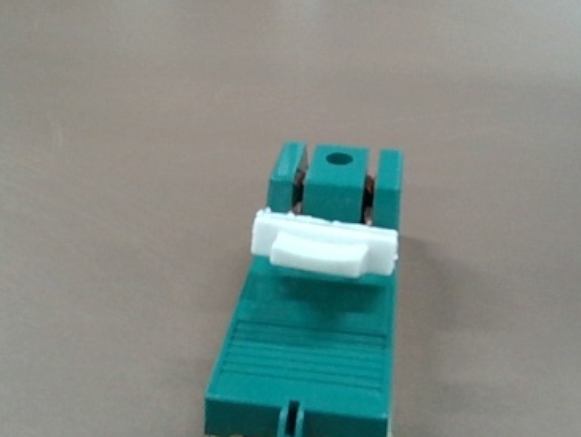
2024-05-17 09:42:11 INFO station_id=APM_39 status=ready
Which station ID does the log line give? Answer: The station ID is APM_39.
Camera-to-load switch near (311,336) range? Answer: 0.15 m
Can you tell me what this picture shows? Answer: A green knife switch with a white handle rests on a plain grey-brown surface.
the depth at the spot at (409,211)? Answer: 0.26 m
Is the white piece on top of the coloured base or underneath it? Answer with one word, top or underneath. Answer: Top
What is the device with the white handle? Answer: A knife switch
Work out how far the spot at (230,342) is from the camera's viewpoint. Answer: 0.15 m
